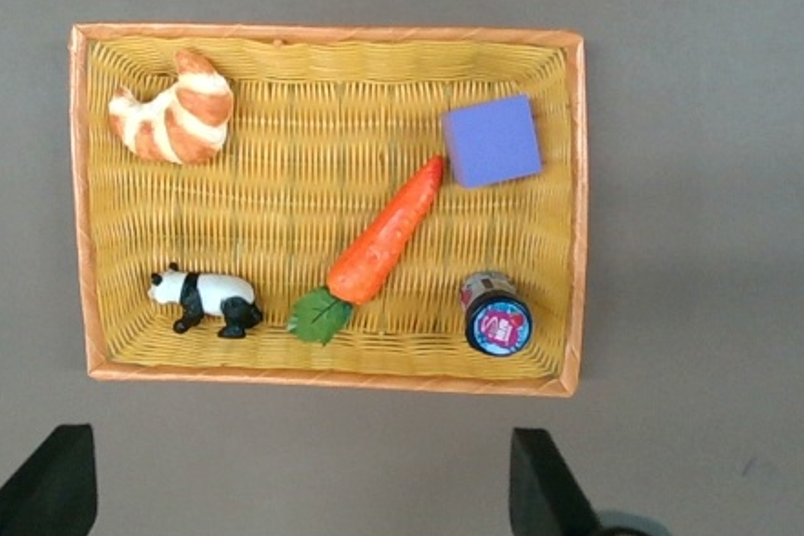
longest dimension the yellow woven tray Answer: 398 millimeters
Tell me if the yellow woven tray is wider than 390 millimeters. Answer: no
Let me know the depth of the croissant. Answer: 560 millimeters
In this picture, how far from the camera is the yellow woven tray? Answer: 599 millimeters
